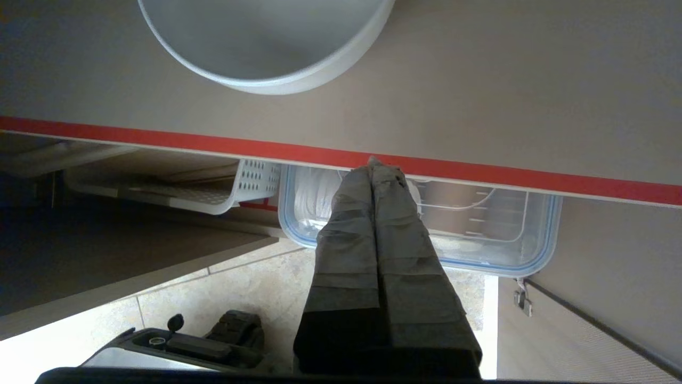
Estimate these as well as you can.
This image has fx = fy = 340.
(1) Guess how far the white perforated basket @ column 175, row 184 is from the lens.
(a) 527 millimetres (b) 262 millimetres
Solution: (a) 527 millimetres
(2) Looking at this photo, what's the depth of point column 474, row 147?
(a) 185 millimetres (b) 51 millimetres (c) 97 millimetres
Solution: (a) 185 millimetres
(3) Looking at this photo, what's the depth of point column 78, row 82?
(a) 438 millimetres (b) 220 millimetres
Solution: (b) 220 millimetres
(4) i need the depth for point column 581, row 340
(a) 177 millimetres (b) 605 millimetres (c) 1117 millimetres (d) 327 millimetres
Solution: (d) 327 millimetres
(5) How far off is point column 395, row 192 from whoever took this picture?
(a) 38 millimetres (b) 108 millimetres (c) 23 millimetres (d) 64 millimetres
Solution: (b) 108 millimetres
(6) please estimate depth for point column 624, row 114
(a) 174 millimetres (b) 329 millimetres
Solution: (a) 174 millimetres
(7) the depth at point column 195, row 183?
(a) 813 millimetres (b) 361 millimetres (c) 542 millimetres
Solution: (c) 542 millimetres
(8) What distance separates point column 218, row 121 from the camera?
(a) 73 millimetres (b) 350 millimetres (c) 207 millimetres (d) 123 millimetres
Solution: (c) 207 millimetres
